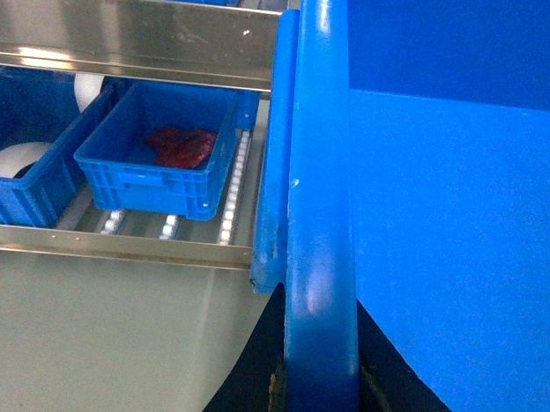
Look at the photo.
Question: Estimate the extra distance from the camera to the small blue bin near (159, 150) compared with the point at (417, 25).
A. 76.3cm B. 265.2cm C. 142.2cm
Answer: A. 76.3cm

Question: If I drew a straight line from the point at (468, 170) to the small blue bin near (159, 150), how long would it be?
A. 185.8cm B. 380.4cm C. 44.4cm D. 90.8cm
Answer: D. 90.8cm

Question: Would the point at (539, 109) be farther from the viewpoint than the point at (542, 385)?
A. Yes B. No
Answer: A. Yes

Question: Could you tell me how far apart the point at (312, 389) and the point at (417, 25) really are?
A. 15.1cm B. 29.2cm C. 7.8cm D. 4.1cm
Answer: B. 29.2cm

Question: Figure out whether the point at (510, 206) or the point at (100, 182) is nearer the camera.
A. the point at (510, 206) B. the point at (100, 182)
Answer: A. the point at (510, 206)

Question: Which is nearer to us in this shot, the point at (312, 389) or the point at (468, 170)?
A. the point at (312, 389) B. the point at (468, 170)
Answer: A. the point at (312, 389)

Question: I'm wondering how far the point at (539, 109) is from the point at (542, 385).
A. 49.8cm B. 24.5cm
Answer: B. 24.5cm

